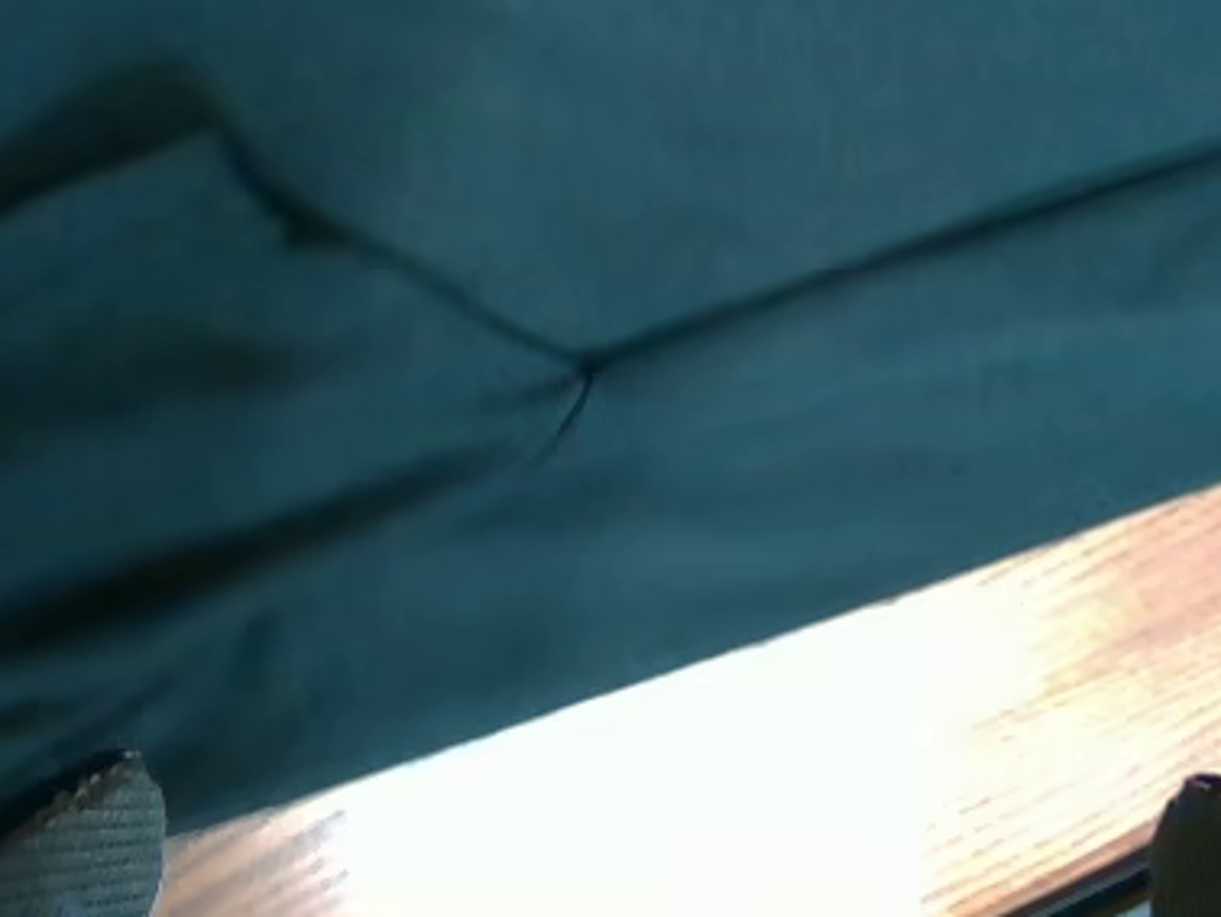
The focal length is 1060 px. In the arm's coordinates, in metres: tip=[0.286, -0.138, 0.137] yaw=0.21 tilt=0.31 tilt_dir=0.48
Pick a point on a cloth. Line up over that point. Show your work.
Cloth: pixel (390, 286)
Where the gripper would land: (459, 350)
Error right in the image: about -0.013 m
Error up in the image: about 0.015 m
Image right, in the arm's axes = (cos(yaw), sin(yaw)) = (cos(0.21), sin(0.21)) = (0.978, 0.208)
Image up, in the arm's axes = (-sin(yaw), cos(yaw)) = (-0.208, 0.978)
Move = error right * image right + error up * image up = -0.013 * (0.978, 0.208) + 0.015 * (-0.208, 0.978) = (-0.016, 0.012) m
Goal = tip + move = (0.286, -0.138) + (-0.016, 0.012) = (0.270, -0.126) m
Length of the move = sqrt((-0.016)^2 + 0.012^2) = 0.02000 m
Lined up to begin with (within 0.02 m)? 0.02000 >= 0.02, so no
